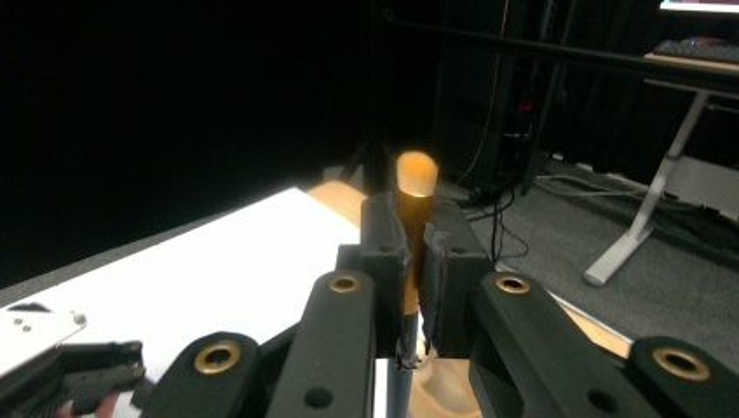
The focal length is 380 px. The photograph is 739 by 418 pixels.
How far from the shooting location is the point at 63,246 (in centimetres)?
108.7

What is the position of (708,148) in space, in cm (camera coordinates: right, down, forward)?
(132.6, -23.3, 146.9)

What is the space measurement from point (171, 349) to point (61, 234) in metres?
0.932

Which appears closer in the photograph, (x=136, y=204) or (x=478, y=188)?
(x=136, y=204)

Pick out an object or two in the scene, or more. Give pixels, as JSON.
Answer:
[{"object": "brush", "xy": [415, 185]}]

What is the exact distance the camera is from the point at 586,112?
6.372ft

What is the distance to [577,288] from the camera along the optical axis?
4.410 feet

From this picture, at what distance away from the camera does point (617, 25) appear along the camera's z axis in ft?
5.444

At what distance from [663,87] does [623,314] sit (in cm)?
108.9

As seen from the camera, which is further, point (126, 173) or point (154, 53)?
point (126, 173)

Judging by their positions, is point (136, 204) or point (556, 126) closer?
point (136, 204)

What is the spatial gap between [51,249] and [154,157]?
37.9 centimetres

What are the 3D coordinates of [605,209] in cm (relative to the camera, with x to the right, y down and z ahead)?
(109.3, 0.6, 173.8)

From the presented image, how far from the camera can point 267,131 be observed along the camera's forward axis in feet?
4.564

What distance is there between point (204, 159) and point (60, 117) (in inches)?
15.53

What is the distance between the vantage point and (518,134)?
172.2cm

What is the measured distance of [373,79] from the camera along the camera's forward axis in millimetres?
1467

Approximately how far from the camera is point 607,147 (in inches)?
76.45
